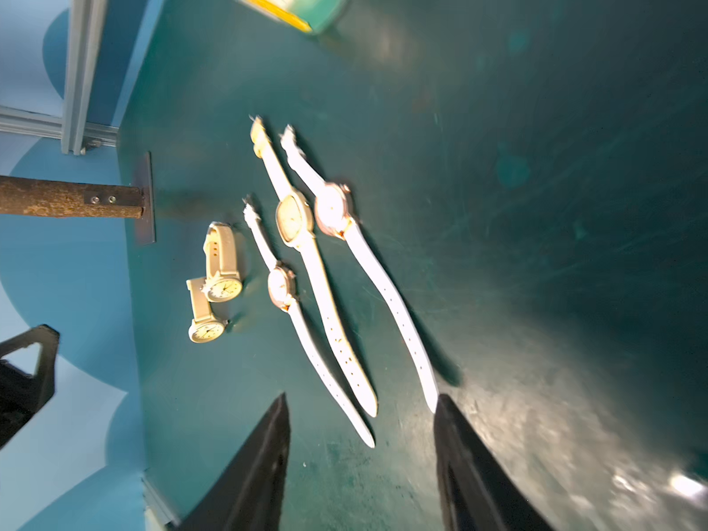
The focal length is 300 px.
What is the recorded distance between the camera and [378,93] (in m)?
0.169

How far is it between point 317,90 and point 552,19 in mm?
142

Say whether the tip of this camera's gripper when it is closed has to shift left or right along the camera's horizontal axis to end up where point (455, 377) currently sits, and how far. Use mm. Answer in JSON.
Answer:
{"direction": "right", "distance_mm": 49}

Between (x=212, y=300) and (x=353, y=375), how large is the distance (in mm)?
171

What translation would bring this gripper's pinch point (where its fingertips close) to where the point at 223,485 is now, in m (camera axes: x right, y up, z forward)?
(-0.028, 0.003, -0.034)

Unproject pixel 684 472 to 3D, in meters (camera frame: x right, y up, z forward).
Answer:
(0.105, -0.062, 0.098)

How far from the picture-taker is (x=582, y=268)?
0.111 meters

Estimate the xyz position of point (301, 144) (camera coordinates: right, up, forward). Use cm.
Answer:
(-4.0, 8.6, 22.2)

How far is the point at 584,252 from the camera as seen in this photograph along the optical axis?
110mm

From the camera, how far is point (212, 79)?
32.0 centimetres

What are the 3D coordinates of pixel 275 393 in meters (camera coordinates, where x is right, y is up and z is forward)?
(-0.068, -0.103, 0.265)

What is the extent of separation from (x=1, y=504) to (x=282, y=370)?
0.716m

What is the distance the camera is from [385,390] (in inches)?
7.10

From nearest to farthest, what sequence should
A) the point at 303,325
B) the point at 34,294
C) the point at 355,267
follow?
the point at 355,267 < the point at 303,325 < the point at 34,294

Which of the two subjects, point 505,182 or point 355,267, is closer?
point 505,182

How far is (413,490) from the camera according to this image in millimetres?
171

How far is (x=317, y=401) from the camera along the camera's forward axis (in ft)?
0.741

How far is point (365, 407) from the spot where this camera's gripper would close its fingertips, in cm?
9.7

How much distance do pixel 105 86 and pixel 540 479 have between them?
0.815m

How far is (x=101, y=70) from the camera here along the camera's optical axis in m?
0.523

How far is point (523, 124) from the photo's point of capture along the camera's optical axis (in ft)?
0.394

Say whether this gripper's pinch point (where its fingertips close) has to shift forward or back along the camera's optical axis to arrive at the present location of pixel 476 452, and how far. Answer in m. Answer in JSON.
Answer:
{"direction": "back", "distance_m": 0.026}

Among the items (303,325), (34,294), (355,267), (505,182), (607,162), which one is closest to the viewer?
(607,162)

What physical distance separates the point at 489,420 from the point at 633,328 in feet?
0.221

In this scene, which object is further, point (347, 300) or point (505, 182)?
point (347, 300)
